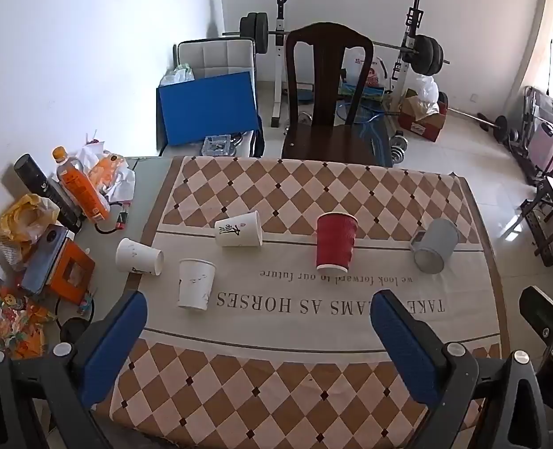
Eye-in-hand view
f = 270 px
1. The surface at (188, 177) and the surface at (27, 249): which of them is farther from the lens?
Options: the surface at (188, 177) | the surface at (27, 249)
the surface at (188, 177)
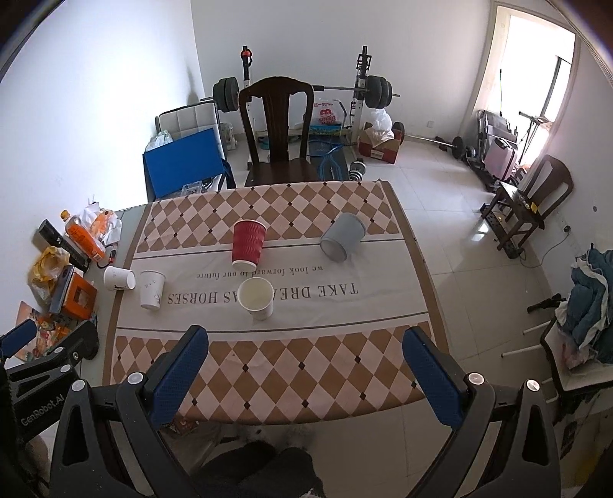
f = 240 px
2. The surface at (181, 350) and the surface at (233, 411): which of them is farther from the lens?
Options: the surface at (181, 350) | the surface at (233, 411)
the surface at (233, 411)
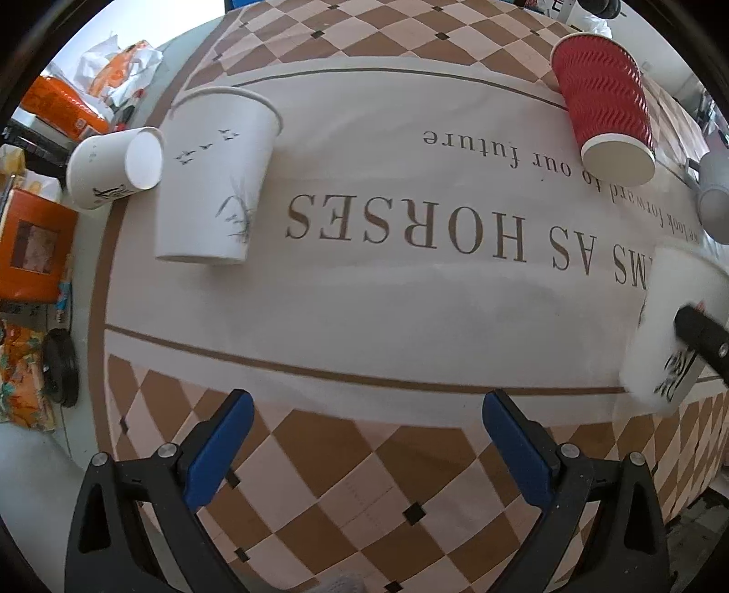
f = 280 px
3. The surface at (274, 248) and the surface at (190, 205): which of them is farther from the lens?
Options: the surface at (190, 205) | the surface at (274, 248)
the surface at (274, 248)
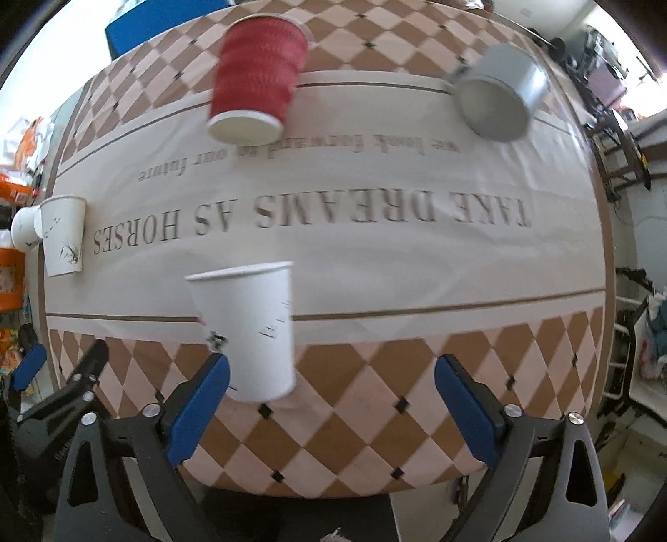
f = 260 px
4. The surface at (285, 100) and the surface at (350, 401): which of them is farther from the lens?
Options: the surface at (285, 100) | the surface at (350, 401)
the surface at (350, 401)
